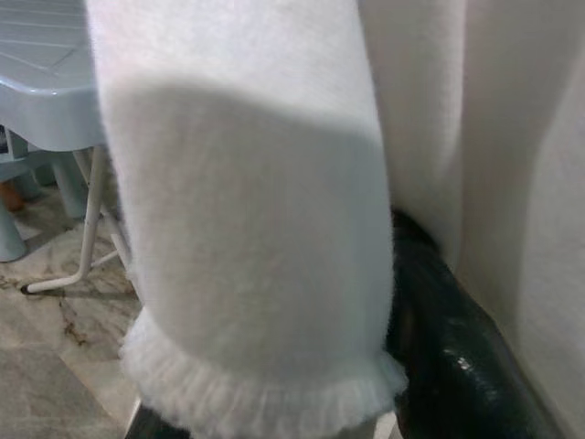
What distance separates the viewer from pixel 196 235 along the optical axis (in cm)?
6.4

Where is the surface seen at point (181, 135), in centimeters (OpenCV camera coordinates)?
(-1.9, -1.3, 6.0)

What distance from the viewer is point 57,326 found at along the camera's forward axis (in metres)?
0.882

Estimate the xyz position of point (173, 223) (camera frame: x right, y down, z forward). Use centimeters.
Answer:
(-2.2, 0.1, 6.5)

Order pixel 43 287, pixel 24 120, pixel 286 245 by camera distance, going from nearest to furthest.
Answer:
pixel 286 245 → pixel 24 120 → pixel 43 287

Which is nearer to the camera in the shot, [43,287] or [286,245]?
[286,245]

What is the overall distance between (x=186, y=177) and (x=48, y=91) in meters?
0.270

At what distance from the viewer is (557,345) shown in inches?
3.12

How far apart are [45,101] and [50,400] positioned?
752 millimetres

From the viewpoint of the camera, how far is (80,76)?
300mm

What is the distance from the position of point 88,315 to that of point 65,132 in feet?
2.589

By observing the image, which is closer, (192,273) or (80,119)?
(192,273)

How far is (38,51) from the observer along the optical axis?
1.152 feet

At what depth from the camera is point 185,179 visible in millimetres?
64

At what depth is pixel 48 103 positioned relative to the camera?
0.263 metres

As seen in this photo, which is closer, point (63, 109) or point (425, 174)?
point (425, 174)

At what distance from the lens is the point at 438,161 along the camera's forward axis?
67 millimetres

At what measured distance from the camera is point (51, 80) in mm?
287

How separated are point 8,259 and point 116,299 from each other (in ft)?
1.058

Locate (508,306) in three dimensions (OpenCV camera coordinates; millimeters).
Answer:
(42, 18, 75)

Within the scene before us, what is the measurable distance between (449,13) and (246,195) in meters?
0.046

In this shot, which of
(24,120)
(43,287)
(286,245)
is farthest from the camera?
(43,287)
